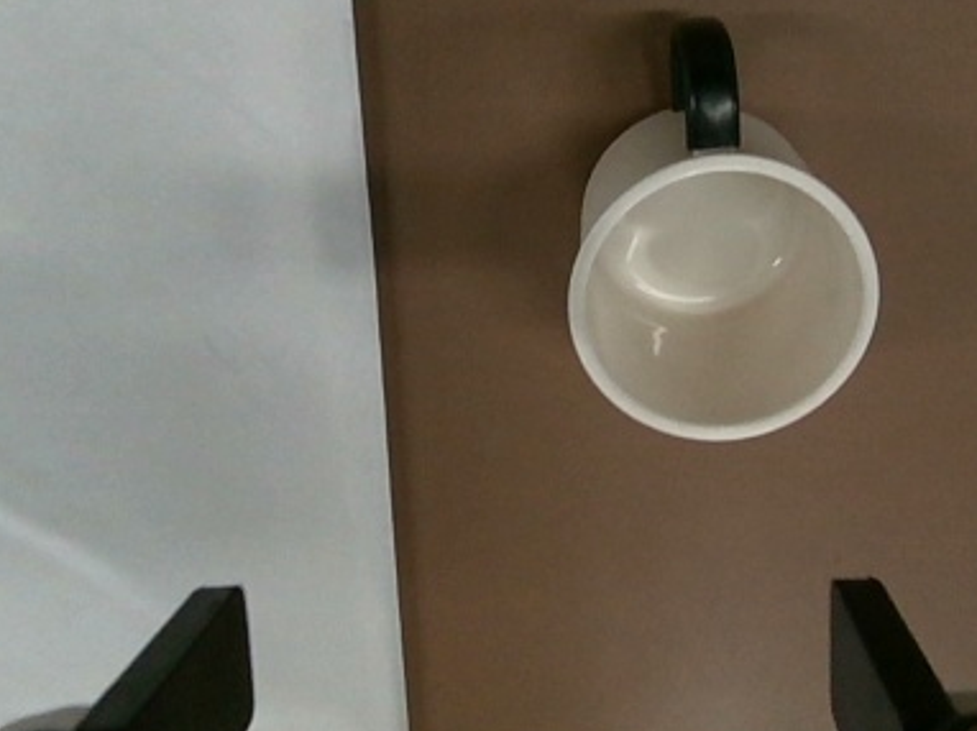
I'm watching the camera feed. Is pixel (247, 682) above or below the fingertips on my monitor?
Pixel (247, 682) appears below the fingertips in the image.
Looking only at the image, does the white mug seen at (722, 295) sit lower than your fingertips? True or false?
False.
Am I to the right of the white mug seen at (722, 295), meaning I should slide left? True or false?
False.
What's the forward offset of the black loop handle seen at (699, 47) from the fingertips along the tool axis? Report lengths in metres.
Looks like 0.152 m.
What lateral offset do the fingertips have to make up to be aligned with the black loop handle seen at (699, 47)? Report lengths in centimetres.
Something like 4.0 cm right.
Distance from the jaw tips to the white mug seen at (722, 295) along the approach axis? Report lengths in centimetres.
Roughly 23.0 cm.
